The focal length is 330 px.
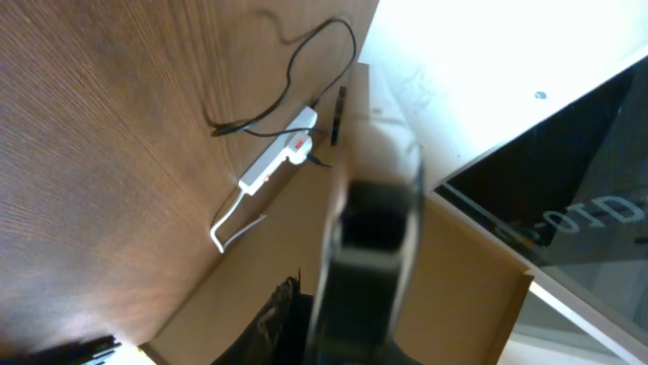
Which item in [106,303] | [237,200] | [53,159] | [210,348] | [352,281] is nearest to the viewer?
[352,281]

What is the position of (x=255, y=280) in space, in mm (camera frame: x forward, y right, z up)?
(898, -189, -264)

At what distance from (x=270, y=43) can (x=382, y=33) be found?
1.302 ft

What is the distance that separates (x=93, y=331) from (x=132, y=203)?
0.265m

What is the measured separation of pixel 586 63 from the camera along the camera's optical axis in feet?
1.606

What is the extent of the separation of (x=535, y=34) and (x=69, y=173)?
2.031ft

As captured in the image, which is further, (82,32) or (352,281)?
(82,32)

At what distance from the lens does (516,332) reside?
1476 millimetres

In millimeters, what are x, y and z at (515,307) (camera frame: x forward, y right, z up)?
(919, 539, -350)

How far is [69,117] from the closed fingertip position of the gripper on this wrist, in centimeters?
20.9

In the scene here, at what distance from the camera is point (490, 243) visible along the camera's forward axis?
987 mm

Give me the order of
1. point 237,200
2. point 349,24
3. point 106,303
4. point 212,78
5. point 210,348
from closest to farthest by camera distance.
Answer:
1. point 212,78
2. point 106,303
3. point 349,24
4. point 237,200
5. point 210,348

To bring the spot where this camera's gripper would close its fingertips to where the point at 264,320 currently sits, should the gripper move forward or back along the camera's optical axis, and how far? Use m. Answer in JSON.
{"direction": "back", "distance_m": 0.026}

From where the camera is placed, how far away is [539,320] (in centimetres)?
138.8

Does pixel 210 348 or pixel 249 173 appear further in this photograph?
pixel 210 348

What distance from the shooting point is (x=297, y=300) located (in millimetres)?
84

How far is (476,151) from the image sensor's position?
0.791 metres

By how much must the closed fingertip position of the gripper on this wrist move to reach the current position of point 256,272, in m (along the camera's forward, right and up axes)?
(0.810, -0.187, -0.210)

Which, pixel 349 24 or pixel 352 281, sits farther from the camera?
pixel 349 24

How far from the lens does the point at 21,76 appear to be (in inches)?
6.60

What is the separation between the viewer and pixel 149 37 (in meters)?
0.220

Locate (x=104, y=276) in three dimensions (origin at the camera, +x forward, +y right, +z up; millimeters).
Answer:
(381, -258, -108)

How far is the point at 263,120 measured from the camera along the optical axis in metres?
0.499

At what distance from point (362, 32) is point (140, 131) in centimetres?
52.5

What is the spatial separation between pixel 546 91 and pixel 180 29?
590mm

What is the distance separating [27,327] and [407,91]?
75.6 centimetres

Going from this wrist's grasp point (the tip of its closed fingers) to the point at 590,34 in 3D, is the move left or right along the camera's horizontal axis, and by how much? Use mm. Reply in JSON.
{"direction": "right", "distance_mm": 376}
